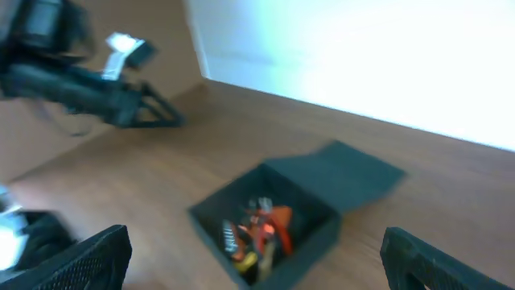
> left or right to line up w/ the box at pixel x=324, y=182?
right
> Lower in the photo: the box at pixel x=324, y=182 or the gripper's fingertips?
the gripper's fingertips
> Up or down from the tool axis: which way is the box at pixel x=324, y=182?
down
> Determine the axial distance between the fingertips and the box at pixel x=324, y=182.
349 mm
